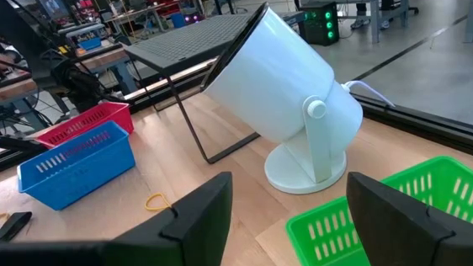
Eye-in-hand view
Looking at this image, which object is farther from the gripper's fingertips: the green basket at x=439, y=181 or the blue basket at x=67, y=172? The blue basket
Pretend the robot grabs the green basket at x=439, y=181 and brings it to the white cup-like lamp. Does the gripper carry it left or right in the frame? Left
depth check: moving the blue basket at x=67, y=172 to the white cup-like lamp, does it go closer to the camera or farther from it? Closer
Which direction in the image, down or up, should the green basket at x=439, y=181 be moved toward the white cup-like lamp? Up
